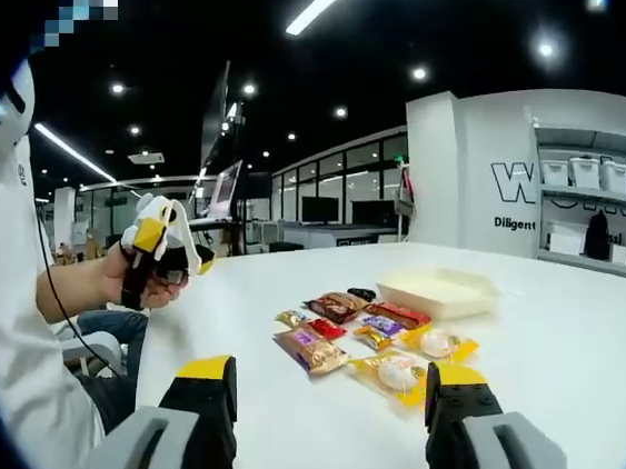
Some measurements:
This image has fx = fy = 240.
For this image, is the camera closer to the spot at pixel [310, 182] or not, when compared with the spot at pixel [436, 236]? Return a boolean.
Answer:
false
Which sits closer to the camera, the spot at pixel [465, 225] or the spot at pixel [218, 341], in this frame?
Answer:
It's the spot at pixel [218, 341].
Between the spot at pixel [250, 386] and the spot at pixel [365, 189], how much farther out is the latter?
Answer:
4.06 metres behind.
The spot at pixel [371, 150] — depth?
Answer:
That's 4.04 metres.
